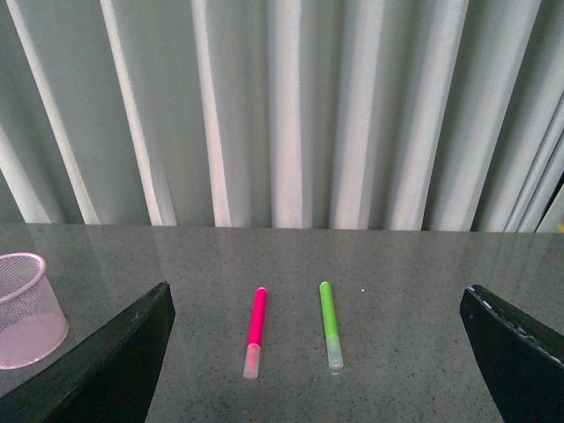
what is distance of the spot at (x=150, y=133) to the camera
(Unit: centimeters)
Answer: 57.2
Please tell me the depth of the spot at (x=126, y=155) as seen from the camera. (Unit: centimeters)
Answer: 64.4
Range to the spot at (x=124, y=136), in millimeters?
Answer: 625
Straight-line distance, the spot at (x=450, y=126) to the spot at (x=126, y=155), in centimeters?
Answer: 56.9
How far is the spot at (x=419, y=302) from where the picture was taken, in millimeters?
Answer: 480
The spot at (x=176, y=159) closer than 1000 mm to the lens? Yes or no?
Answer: Yes
